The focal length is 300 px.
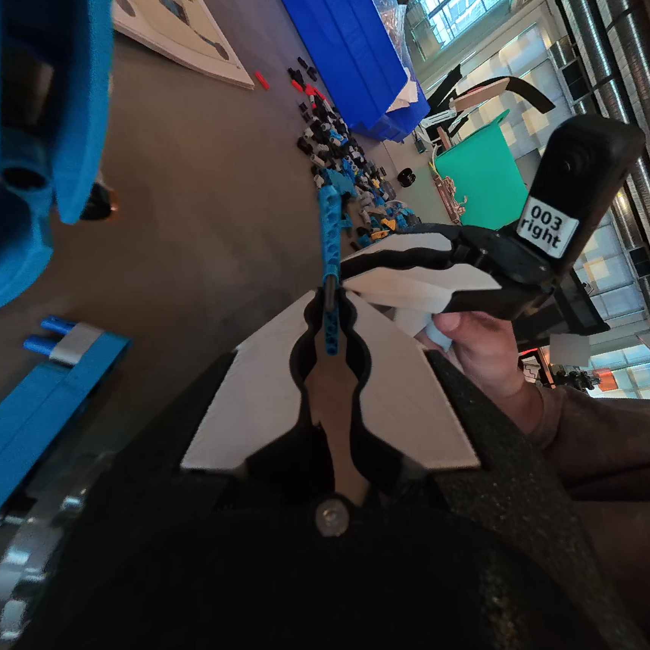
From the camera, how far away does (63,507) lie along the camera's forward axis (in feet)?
0.228

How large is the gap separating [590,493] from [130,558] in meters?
0.406

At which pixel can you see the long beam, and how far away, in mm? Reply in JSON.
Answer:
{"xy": [329, 231], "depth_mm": 138}

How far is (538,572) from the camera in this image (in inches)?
1.77

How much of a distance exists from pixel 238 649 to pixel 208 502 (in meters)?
0.023

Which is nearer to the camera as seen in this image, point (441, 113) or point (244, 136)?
point (244, 136)

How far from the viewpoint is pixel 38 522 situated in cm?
6.8

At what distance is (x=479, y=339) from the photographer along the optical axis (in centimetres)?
21.5

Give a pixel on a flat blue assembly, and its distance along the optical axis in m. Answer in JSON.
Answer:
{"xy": [39, 409], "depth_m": 0.089}

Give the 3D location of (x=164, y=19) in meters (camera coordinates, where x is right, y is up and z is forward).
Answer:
(-0.106, 0.203, 0.203)

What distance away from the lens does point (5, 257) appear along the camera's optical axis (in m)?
0.065

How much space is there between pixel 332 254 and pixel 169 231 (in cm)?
8.3

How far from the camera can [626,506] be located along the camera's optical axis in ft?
0.842

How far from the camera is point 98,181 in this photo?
0.063 meters

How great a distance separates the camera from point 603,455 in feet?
1.003

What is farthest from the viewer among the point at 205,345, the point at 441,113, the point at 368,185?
the point at 441,113

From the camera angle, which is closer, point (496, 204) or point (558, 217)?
point (558, 217)

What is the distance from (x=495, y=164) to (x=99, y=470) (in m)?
1.466

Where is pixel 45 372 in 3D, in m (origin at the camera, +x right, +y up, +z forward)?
(-0.082, -0.014, 0.094)

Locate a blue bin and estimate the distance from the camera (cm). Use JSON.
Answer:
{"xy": [338, 35], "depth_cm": 40.3}
